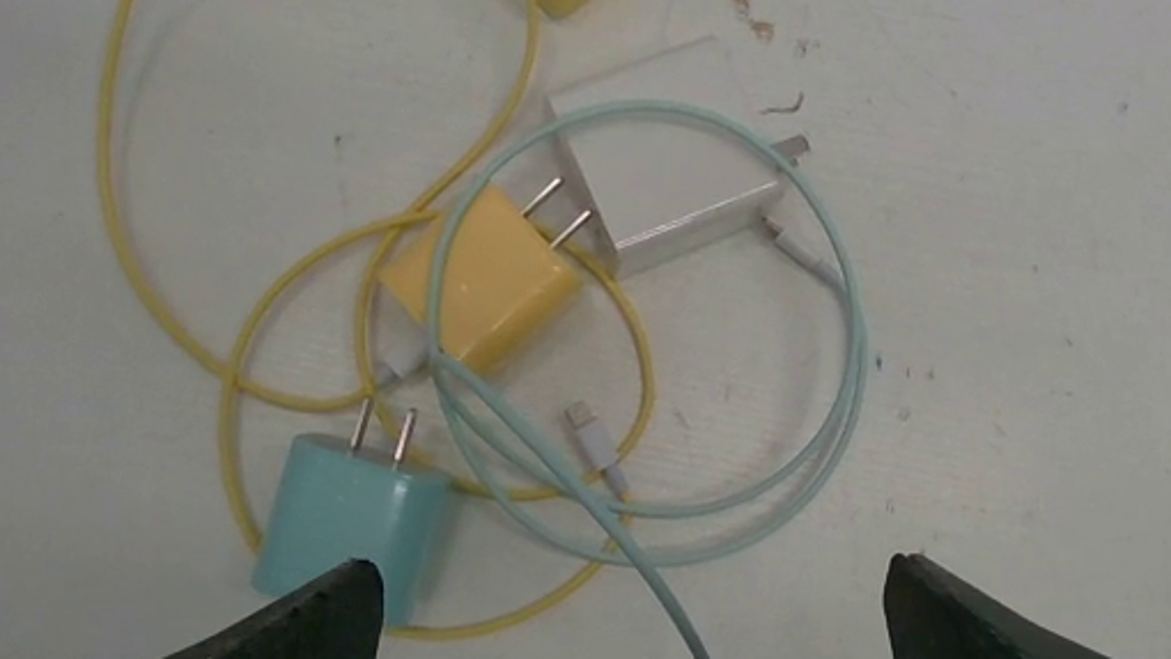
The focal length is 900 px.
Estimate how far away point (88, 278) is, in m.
0.257
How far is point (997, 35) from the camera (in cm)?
31.5
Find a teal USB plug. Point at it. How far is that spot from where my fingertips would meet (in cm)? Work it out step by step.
Where the fingertips would meet: at (635, 571), depth ~ 14.8 cm
Teal USB plug: at (352, 501), depth ~ 23.5 cm
Forward = object depth - fingertip depth = 23.5 - 14.8 = 8.7 cm
Right of the fingertips ~ -7.9 cm
Down from the fingertips ~ -0.4 cm
Total distance = sqrt(forward**2 + right**2 + down**2) = sqrt(8.7**2 + (-7.9)**2 + (-0.4)**2) = 11.8 cm
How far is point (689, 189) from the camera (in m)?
0.261
